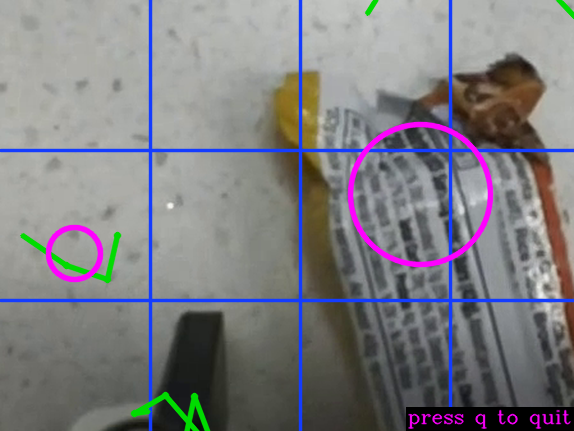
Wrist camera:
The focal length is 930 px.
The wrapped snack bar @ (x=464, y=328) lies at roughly 158 mm from the camera.
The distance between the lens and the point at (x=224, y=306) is 181 mm.
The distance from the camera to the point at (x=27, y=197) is 179 mm.
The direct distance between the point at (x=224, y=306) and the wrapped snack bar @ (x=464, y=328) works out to 48 mm.
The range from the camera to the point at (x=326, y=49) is 179 mm.
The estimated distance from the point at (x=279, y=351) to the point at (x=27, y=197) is 57 mm.
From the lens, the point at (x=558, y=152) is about 181 mm away.
